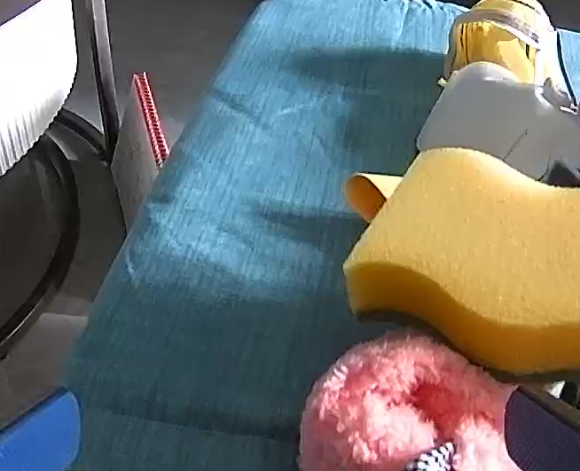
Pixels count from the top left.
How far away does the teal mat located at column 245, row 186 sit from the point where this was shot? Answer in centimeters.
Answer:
approximately 33.6 centimetres
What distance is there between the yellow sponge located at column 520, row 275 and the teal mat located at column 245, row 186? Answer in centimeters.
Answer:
approximately 19.1 centimetres
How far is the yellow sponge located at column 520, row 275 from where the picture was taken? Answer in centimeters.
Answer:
approximately 16.8 centimetres
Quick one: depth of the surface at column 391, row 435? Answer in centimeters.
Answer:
approximately 15.7 centimetres
